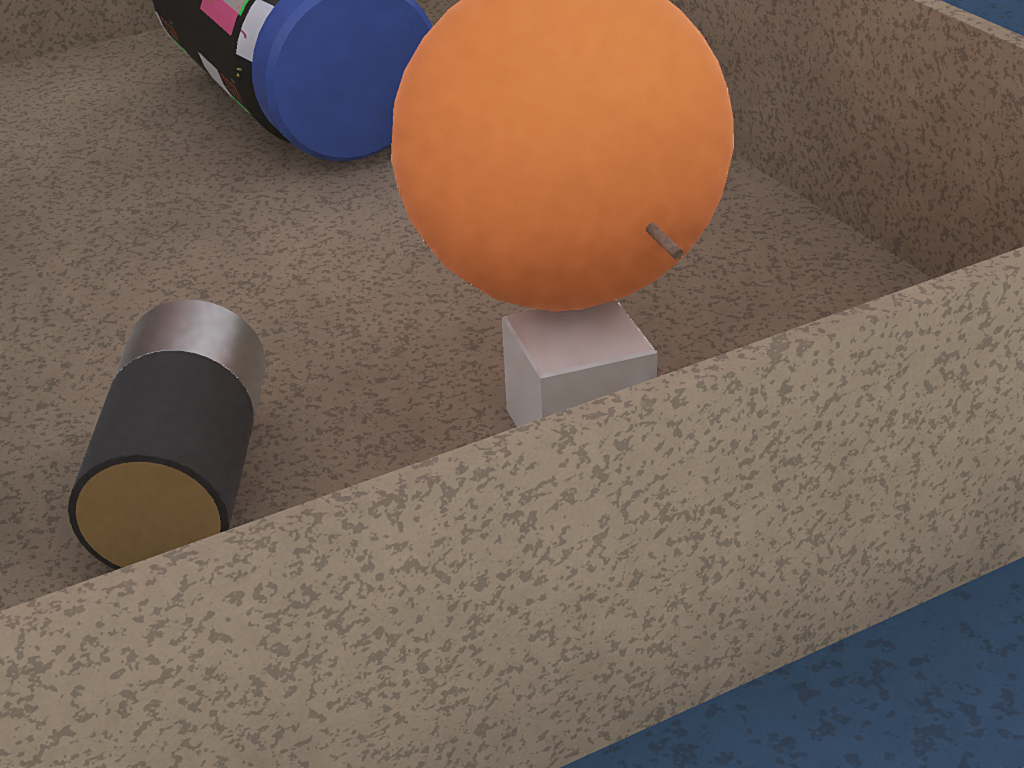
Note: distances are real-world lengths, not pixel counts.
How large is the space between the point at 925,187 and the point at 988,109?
1.35 inches

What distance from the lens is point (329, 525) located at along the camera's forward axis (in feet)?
0.78

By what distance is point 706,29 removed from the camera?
48.6 centimetres

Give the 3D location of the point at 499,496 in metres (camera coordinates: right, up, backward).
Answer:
(-0.002, -0.018, -0.252)

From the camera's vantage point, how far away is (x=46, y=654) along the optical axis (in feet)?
0.73

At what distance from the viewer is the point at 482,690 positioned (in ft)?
0.89

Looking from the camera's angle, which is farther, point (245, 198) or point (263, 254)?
point (245, 198)

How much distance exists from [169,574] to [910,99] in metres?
0.26

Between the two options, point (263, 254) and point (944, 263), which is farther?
point (263, 254)

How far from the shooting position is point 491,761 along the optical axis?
282 millimetres

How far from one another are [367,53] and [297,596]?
27.1cm

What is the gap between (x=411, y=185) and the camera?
342mm

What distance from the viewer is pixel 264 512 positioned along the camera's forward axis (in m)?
0.35

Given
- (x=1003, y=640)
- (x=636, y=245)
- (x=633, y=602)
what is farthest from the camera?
(x=636, y=245)

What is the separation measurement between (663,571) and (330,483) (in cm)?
10.7

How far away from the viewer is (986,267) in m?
0.29

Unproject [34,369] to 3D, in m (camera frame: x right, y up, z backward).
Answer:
(-0.123, 0.004, -0.408)

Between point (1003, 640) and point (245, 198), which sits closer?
point (1003, 640)

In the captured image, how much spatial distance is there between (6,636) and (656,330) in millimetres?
225

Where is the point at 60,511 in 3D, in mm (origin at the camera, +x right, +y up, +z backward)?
(-102, -29, -358)

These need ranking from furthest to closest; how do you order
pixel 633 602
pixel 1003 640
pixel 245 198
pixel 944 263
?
pixel 245 198
pixel 944 263
pixel 1003 640
pixel 633 602

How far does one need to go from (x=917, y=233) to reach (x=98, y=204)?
0.24 m

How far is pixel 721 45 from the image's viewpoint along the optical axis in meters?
0.48
